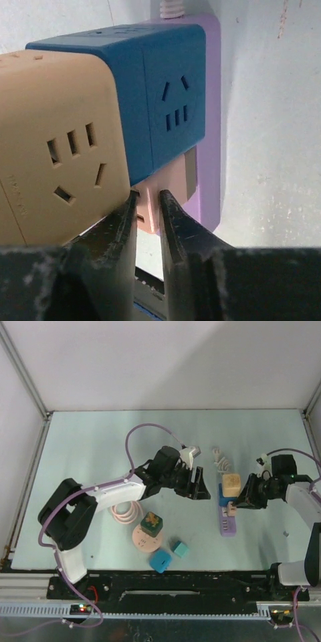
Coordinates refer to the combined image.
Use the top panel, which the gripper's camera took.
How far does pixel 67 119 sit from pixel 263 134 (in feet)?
0.415

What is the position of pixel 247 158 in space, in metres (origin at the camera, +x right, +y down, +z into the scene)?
(0.056, -0.001, 0.190)

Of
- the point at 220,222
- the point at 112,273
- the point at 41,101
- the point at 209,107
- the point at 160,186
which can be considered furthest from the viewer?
the point at 220,222

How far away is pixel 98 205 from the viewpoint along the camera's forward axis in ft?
0.346

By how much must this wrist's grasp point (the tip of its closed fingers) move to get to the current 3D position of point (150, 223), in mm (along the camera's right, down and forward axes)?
(1, 15, 1)

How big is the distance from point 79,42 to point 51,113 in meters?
0.038

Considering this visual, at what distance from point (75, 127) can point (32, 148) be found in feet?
0.049

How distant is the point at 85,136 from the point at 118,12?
136 millimetres

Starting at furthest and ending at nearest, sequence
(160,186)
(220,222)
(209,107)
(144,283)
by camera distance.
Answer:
(144,283)
(220,222)
(209,107)
(160,186)

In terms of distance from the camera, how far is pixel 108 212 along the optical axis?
0.363 feet

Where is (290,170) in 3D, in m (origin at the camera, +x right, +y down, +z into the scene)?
(0.078, 0.006, 0.177)

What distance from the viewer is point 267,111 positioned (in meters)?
0.168

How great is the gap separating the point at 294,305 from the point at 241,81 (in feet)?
0.505

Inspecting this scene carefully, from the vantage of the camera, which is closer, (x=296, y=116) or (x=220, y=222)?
(x=296, y=116)

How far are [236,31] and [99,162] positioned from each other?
0.360 ft

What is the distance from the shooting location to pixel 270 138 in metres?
0.174

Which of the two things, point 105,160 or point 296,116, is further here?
point 296,116

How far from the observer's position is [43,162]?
0.085m

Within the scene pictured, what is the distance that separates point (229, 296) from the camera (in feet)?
0.104

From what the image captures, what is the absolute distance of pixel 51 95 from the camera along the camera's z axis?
0.083 meters

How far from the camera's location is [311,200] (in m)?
0.178

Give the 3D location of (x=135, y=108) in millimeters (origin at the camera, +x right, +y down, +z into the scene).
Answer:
(-10, -20, 113)

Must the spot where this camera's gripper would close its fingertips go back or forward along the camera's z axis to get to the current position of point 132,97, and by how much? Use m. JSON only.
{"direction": "back", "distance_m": 0.038}

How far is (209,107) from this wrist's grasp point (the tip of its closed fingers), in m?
0.064

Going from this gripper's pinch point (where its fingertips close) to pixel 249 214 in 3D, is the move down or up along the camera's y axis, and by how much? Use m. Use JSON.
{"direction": "down", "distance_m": 0.021}

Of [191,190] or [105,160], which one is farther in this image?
[191,190]

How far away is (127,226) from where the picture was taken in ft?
0.316
